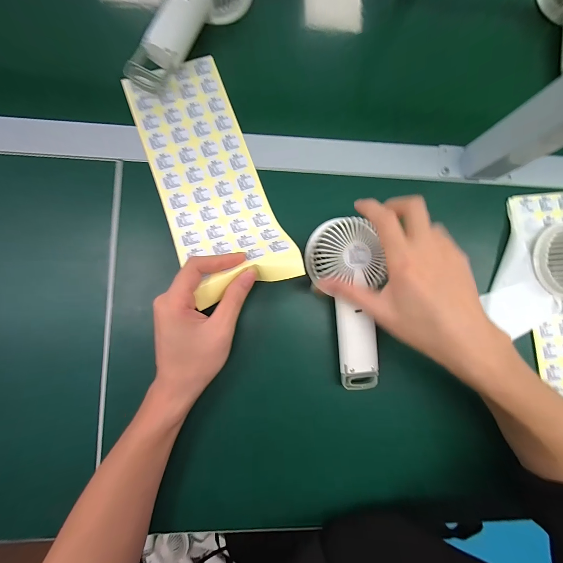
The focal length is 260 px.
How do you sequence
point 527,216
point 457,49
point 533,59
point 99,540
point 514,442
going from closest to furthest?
point 99,540 < point 514,442 < point 527,216 < point 533,59 < point 457,49

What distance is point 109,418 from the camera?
0.920 feet

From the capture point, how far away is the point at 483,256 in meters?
0.335

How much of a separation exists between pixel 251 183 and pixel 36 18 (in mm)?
575

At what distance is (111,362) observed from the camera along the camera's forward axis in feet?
0.928

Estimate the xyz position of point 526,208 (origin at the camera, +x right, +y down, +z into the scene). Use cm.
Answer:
(30.5, -9.1, 32.0)

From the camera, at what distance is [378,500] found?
28.4 cm

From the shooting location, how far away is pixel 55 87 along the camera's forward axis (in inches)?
20.45

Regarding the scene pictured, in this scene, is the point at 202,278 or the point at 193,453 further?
the point at 193,453

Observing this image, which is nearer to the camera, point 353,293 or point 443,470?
point 353,293

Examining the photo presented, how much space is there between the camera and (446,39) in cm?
45.7

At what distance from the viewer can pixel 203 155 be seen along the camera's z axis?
0.297 metres

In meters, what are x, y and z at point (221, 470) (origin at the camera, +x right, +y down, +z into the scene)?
(-0.064, 0.202, 0.274)

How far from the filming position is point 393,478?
0.951 ft

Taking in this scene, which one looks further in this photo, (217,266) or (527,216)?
(527,216)

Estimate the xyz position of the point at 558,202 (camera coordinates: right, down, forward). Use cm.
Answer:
(35.1, -10.0, 32.5)

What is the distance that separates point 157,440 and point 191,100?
361 millimetres

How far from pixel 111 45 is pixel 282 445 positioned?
0.878 metres

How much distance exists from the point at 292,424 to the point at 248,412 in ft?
0.193

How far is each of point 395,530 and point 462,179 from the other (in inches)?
15.69

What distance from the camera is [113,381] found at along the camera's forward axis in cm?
28.6

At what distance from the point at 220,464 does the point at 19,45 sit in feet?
2.476

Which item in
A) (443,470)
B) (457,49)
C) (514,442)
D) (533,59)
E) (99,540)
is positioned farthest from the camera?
(457,49)
